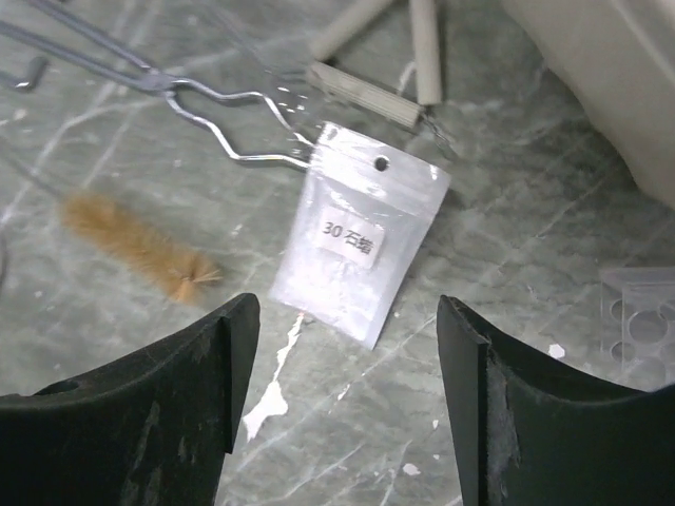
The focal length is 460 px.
The left-right offset of the tan rubber tube at (321, 50) with respect to the end effector is 1.5cm left.
The forward distance from the fingertips along the gripper's pointing direction to the white packet at (373, 192) is 6.5cm.
The straight-line distance between the gripper tips and the brown brush at (161, 258) is 12.4cm.
